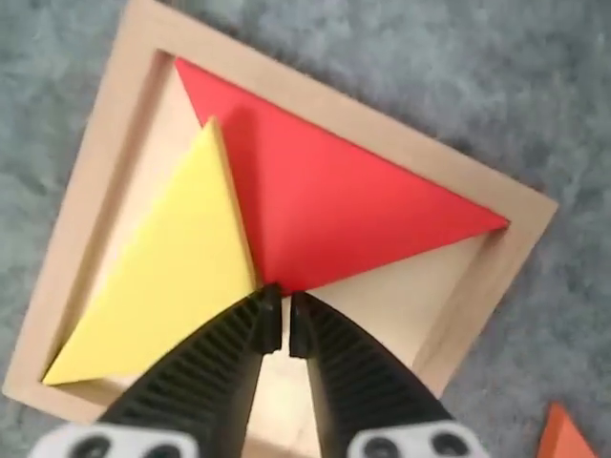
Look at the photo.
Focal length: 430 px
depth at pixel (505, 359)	13.9 centimetres.
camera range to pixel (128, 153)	11.8 centimetres.
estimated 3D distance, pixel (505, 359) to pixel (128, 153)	13.0 centimetres.
